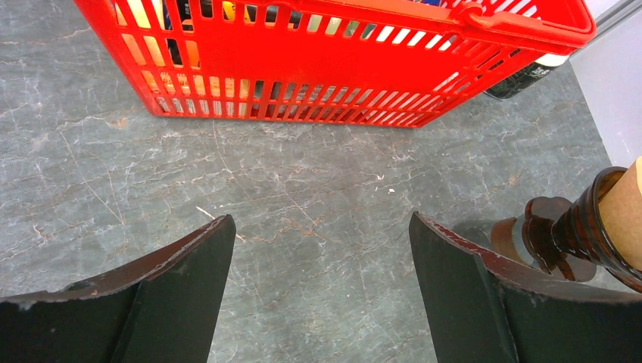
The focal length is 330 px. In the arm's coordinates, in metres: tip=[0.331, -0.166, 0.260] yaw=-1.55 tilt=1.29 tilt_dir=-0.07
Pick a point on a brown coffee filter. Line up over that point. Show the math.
Brown coffee filter: pixel (621, 204)
Spot straight below the gripper: (259, 280)
Error right in the image ≈ 0.255 m
Error up in the image ≈ 0.043 m
Image right, in the arm's axes = (cos(yaw), sin(yaw)) = (cos(-1.55), sin(-1.55)) = (0.021, -1.000)
Image up, in the arm's axes = (-sin(yaw), cos(yaw)) = (1.000, 0.021)
Move = error right · image right + error up · image up = 0.255 · (0.021, -1.000) + 0.043 · (1.000, 0.021) = (0.048, -0.254) m
Target = tip + move = (0.331, -0.166) + (0.048, -0.254) = (0.379, -0.420) m
Length of the move = √(0.048² + (-0.254)²) = 0.258 m
Lined up already (within 0.02 m)? 0.258 ≥ 0.02, so no
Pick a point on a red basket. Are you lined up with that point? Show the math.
Red basket: pixel (315, 68)
Spot straight below the gripper: (259, 280)
Error right in the image ≈ 0.022 m
Error up in the image ≈ 0.183 m
Image right, in the arm's axes = (cos(yaw), sin(yaw)) = (cos(-1.55), sin(-1.55)) = (0.021, -1.000)
Image up, in the arm's axes = (-sin(yaw), cos(yaw)) = (1.000, 0.021)
Move = error right · image right + error up · image up = 0.022 · (0.021, -1.000) + 0.183 · (1.000, 0.021) = (0.183, -0.018) m
Target = tip + move = (0.331, -0.166) + (0.183, -0.018) = (0.514, -0.184) m
Length of the move = √(0.183² + (-0.018)²) = 0.184 m
Lined up (within 0.02 m)? 0.184 ≥ 0.02, so no
